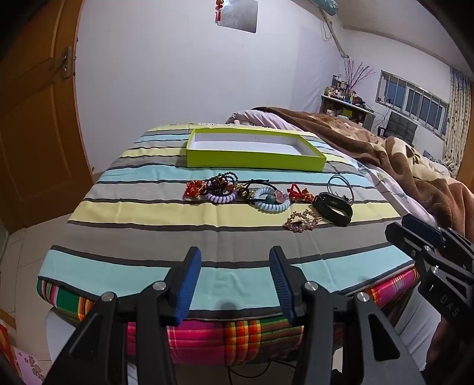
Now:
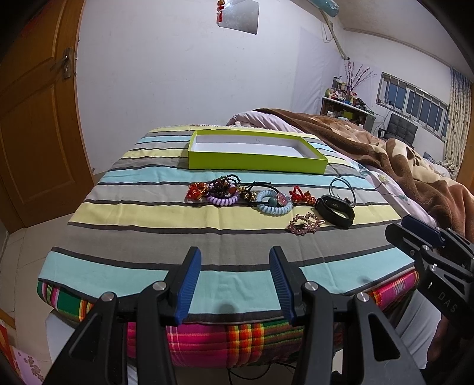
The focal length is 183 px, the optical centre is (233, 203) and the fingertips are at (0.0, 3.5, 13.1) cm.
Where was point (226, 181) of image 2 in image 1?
[224, 178]
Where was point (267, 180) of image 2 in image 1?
[265, 178]
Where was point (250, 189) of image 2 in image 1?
[248, 187]
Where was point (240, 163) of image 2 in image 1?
[238, 161]
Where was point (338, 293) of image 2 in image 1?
[335, 290]
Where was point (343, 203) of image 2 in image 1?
[341, 201]
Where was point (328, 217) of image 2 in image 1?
[326, 214]
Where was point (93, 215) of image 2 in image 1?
[92, 213]
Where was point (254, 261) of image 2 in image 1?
[251, 257]
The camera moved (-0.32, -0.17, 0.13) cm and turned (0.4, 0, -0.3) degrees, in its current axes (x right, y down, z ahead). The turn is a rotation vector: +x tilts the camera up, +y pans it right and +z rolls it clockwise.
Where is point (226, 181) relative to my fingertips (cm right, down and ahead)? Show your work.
In image 1: (224, 178)
Lens distortion: small
Corrected for the turn = (224, 178) rotated by (-0.4, 0, 0.3) degrees = (224, 179)
Shift in x = 224 - 226 = -2 px, too small to triangulate
Depth ≈ 25.4 cm
Right of the camera = (x - centre x) * depth / focal length = (226 - 233) * 25.4 / 183 = -1.0 cm
Down from the camera = (y - centre y) * depth / focal length = (181 - 203) * 25.4 / 183 = -3.1 cm
From the fingertips = (right, down, depth) - fingertips = (-1.0, -3.1, 25.4) - (0.0, 3.5, 13.1) = (-1.0, -6.6, 12.3) cm
Is that point where the fingertips would close? no
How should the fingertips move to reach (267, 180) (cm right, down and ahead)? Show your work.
In image 1: (265, 178)
Lens distortion: small
Corrected for the turn = (265, 178) rotated by (-0.4, 0, 0.3) degrees = (265, 179)
Shift in x = 265 - 267 = -2 px, too small to triangulate
Depth ≈ 30.8 cm
Right of the camera ≈ 5.9 cm
Down from the camera ≈ -3.9 cm
From the fingertips = (right, down, depth) - fingertips = (5.9, -3.9, 30.8) - (0.0, 3.5, 13.1) = (5.9, -7.4, 17.7) cm
Is that point where the fingertips would close? no
